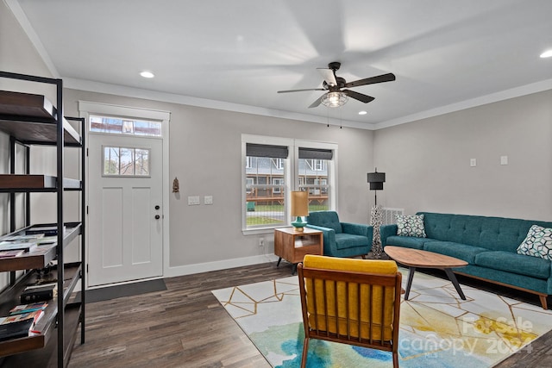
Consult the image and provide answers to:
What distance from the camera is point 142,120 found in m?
4.00

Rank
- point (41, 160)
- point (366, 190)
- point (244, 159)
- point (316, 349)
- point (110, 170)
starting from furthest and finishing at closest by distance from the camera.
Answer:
1. point (366, 190)
2. point (244, 159)
3. point (110, 170)
4. point (41, 160)
5. point (316, 349)

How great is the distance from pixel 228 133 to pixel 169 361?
329 centimetres

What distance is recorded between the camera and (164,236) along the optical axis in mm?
4043

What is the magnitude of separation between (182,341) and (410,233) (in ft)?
12.9

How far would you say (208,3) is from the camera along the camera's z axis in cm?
213

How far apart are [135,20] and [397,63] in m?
2.70

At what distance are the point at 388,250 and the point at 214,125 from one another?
319 cm

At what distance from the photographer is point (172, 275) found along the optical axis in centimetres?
407

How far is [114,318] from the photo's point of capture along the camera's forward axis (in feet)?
9.23

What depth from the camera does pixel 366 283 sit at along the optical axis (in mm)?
1722

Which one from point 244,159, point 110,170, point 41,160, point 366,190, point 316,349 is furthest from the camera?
point 366,190

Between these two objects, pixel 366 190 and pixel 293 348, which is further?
pixel 366 190

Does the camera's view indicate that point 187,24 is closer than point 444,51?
Yes

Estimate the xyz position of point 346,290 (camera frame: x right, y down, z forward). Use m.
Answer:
(0.45, 0.68, 1.78)

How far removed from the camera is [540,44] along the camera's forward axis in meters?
2.76

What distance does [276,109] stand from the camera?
4.94m

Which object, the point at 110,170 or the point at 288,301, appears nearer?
the point at 288,301

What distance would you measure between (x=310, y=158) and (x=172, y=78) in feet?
9.36

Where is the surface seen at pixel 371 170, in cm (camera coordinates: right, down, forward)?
(212, -31, 617)

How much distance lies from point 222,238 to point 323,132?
2.85 meters

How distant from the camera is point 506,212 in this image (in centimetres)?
409

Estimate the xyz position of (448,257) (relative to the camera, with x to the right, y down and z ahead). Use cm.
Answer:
(213, 90, 342)
